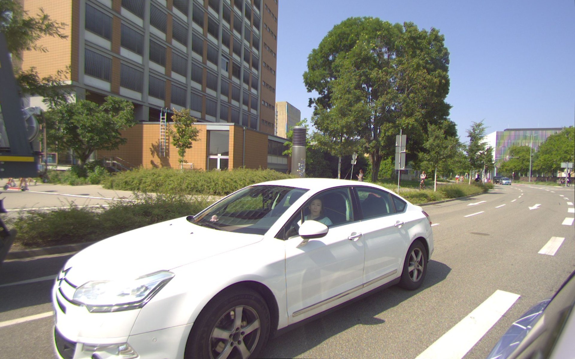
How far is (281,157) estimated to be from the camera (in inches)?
1344

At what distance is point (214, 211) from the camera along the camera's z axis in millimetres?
3775

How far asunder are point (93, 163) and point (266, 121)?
3928 cm

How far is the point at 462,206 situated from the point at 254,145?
57.8 feet

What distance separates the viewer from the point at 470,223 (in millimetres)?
9900

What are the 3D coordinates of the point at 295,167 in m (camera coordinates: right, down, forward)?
(0.80, -0.56, 19.50)

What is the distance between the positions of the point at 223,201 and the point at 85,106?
2311 cm

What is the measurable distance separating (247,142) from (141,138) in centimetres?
950

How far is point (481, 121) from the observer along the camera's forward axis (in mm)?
28739

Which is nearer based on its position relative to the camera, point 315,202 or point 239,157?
point 315,202

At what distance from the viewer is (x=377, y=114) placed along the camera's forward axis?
30.4 m

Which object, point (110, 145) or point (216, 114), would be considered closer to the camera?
point (110, 145)

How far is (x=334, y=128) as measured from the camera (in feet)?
42.2

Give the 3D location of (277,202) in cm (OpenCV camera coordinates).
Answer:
(-9, 38, 448)

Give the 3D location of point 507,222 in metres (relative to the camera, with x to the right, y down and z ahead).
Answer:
(7.55, 1.51, 10.05)

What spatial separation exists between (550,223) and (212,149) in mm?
22464

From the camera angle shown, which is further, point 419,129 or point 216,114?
point 216,114

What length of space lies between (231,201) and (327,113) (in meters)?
9.40

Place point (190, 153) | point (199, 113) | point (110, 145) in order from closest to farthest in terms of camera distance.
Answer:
1. point (110, 145)
2. point (190, 153)
3. point (199, 113)

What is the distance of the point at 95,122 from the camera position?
2123cm

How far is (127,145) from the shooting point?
26943 mm

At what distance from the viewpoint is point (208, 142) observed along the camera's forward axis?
25422 mm

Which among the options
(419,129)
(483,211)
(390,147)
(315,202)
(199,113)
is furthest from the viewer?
(199,113)
